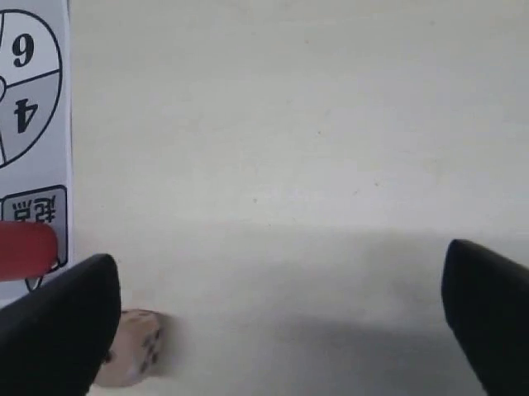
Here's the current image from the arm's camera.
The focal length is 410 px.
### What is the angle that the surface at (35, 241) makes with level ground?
about 88°

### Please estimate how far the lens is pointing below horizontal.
about 70°

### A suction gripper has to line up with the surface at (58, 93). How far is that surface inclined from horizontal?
about 0°

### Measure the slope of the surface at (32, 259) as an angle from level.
about 89°

